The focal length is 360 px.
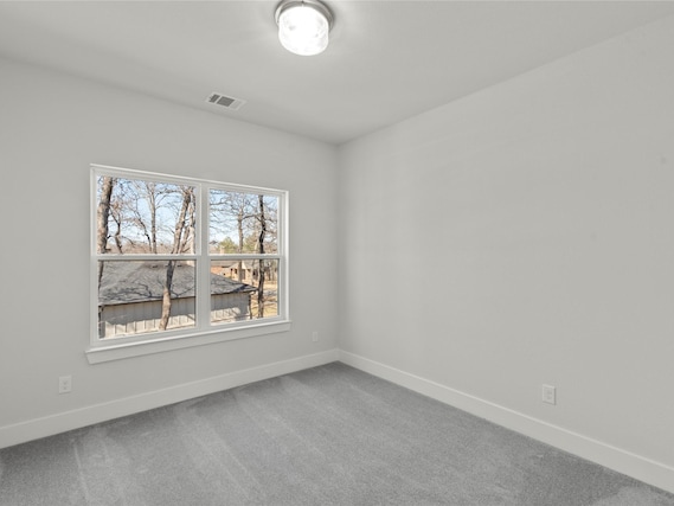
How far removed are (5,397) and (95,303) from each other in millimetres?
781

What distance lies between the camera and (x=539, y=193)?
2.54 meters

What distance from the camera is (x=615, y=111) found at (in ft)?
7.08

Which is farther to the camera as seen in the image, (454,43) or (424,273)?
(424,273)

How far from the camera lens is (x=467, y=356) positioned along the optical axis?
9.88 feet

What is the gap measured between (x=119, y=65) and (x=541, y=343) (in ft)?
11.9

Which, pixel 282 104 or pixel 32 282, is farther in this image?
pixel 282 104

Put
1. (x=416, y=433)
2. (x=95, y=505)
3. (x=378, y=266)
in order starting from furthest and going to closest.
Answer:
(x=378, y=266) > (x=416, y=433) > (x=95, y=505)

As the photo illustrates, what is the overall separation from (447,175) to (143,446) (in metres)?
3.14

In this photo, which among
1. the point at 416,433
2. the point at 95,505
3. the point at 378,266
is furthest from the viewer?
the point at 378,266

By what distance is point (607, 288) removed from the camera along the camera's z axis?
7.23 feet

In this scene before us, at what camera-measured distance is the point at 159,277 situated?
3.31 meters

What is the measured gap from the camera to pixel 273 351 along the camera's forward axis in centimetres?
391

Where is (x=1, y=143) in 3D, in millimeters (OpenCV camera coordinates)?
(-2287, -744, 2565)

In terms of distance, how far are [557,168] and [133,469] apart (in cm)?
339

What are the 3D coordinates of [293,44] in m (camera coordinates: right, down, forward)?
(-0.25, -1.21, 2.10)

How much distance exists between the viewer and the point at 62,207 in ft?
9.13

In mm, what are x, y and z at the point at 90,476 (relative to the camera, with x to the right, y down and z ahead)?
(-1468, 1338, 2216)

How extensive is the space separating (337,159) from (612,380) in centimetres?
345

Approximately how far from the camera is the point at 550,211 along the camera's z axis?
2.48m

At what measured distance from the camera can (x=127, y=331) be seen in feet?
10.3

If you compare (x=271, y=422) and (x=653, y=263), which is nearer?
(x=653, y=263)

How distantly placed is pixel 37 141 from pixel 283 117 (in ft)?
6.34
